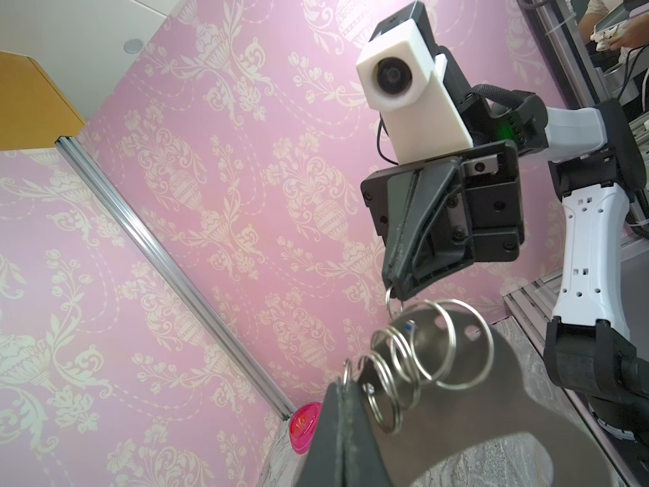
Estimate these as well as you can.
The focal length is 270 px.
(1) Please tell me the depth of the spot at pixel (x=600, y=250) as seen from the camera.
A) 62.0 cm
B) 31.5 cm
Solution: B) 31.5 cm
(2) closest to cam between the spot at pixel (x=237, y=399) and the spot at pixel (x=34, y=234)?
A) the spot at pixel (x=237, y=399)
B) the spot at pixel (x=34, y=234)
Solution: B) the spot at pixel (x=34, y=234)
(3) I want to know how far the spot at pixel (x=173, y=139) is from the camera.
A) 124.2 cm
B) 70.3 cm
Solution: B) 70.3 cm
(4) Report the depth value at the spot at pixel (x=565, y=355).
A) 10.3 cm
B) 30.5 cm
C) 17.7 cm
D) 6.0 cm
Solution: B) 30.5 cm
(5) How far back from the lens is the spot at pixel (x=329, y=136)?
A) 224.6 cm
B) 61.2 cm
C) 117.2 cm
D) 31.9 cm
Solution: B) 61.2 cm
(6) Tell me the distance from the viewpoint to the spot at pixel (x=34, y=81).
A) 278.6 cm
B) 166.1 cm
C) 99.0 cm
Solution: B) 166.1 cm
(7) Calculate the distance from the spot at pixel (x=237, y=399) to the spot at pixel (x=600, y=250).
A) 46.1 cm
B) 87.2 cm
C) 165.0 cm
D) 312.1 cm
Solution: B) 87.2 cm
